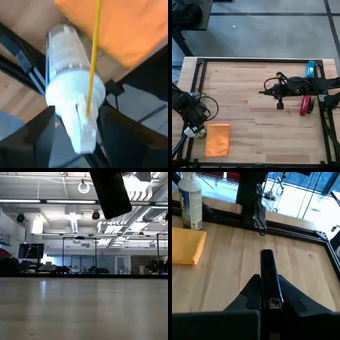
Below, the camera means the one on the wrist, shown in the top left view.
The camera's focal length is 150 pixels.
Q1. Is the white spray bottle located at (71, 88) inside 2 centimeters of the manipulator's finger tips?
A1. No.

